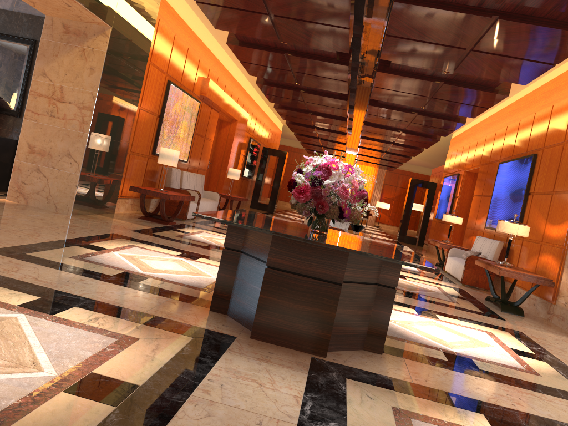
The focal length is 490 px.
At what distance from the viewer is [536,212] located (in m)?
8.15

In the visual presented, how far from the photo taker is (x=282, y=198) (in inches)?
1226

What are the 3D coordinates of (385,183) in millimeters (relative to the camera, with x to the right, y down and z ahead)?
(6288, -584, 30366)

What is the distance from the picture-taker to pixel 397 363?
3.44 metres

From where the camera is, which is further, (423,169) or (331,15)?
(423,169)

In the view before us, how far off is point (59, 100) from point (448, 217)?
8451 millimetres

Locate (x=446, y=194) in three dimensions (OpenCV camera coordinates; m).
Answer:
(5.12, 0.03, 15.47)

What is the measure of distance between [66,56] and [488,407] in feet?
22.4

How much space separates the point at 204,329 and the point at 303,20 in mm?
4741

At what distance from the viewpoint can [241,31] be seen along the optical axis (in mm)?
7668

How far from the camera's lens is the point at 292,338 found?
10.6ft

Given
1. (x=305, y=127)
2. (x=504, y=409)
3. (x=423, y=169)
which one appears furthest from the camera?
(x=423, y=169)

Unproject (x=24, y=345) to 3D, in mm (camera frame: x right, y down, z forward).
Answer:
(-1267, 745, 2402)

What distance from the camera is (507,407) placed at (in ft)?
9.96

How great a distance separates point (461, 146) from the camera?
599 inches

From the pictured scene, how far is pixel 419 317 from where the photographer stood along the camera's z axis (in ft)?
17.1

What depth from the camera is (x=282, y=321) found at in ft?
10.7

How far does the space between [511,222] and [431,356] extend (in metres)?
4.13

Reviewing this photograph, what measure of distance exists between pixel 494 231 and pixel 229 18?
6790 millimetres

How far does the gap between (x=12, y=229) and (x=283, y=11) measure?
4140mm

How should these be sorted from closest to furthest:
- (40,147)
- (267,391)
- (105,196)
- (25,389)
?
(25,389) → (267,391) → (40,147) → (105,196)

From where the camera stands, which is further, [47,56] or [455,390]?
[47,56]

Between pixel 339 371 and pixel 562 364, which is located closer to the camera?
pixel 339 371
